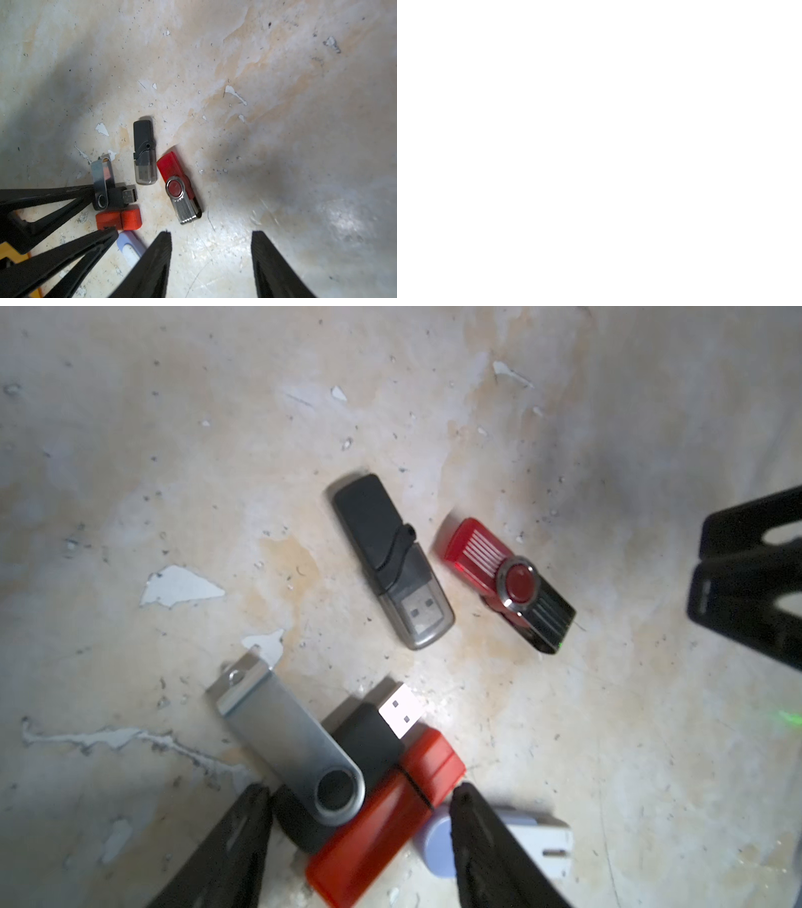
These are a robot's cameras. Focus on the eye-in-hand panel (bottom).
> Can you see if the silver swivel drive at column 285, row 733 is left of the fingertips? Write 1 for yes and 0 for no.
1
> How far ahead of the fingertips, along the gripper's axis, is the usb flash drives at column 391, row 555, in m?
The usb flash drives at column 391, row 555: 0.040 m.
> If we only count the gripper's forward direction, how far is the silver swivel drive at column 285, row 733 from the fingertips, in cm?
It's 0.6 cm.
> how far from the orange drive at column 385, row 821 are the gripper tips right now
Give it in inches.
My estimate: 0.3 in.
